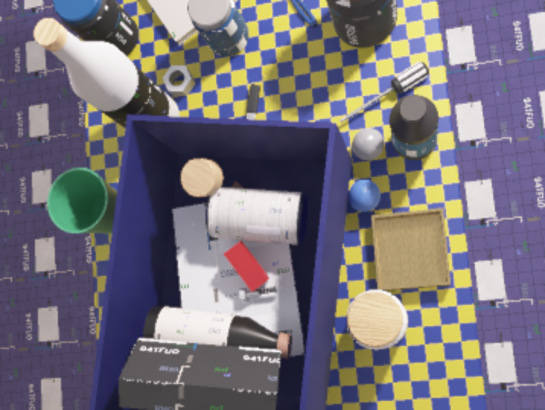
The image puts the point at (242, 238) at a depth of eight hundred sixty-four millimetres.
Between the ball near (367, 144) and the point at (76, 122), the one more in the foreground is the ball near (367, 144).
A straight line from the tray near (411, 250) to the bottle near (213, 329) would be two hundred eighty-eight millimetres long.
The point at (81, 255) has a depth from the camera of one thousand nine hundred sixty-eight millimetres.
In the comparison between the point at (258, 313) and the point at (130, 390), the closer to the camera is the point at (130, 390).
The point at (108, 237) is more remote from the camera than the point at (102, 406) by two hundred two millimetres.
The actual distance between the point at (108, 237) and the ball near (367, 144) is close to four hundred five millimetres.
